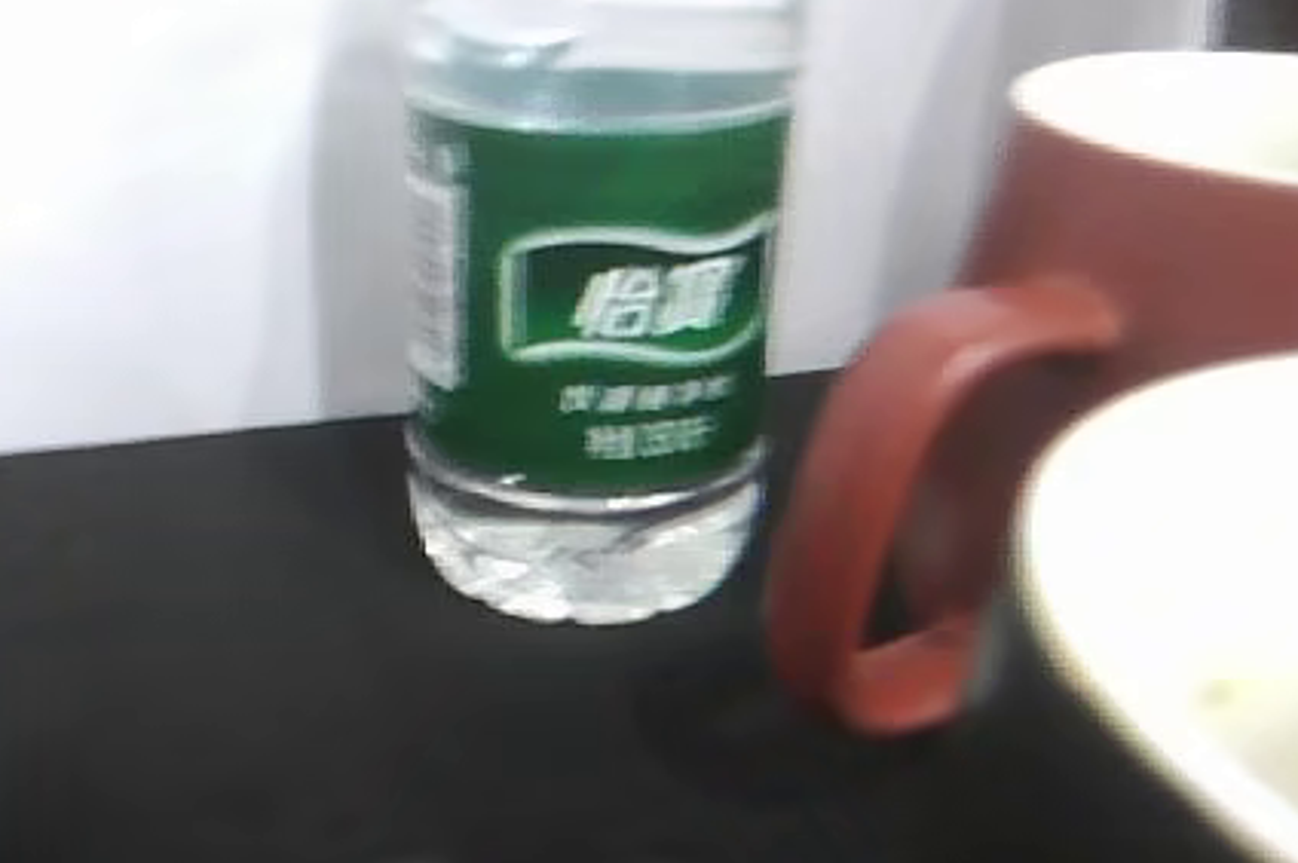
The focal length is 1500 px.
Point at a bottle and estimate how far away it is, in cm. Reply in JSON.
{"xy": [601, 41], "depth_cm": 20.1}
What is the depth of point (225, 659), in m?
0.23
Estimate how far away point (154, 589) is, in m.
0.25
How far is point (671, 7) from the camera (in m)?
0.20
